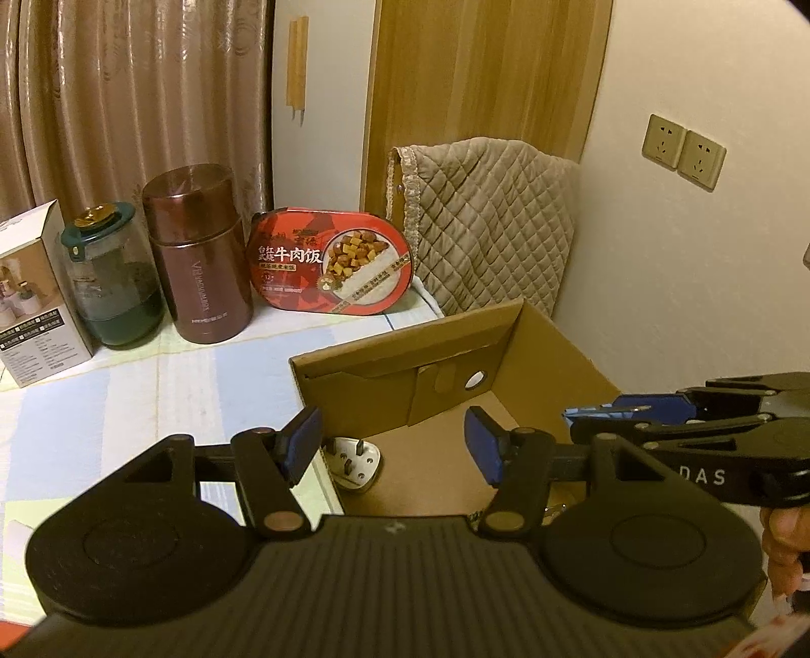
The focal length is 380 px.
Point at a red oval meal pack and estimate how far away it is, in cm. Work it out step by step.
Pixel: (322, 261)
Edges: (326, 312), (333, 211)
Span in pixels = √((333 − 326)² + (312 − 211)²) = 101 px
Actual span ≈ 12.9 cm
Depth = focal length × actual span ÷ span in pixels = 380 × 12.9 ÷ 101 = 48.5 cm
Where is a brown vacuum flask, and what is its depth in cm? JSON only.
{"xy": [192, 220], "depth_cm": 33.7}
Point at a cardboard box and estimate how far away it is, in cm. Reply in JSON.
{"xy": [392, 389], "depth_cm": 31.7}
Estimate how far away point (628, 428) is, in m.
0.16
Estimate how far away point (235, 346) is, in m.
0.43
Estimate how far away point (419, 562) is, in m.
0.05
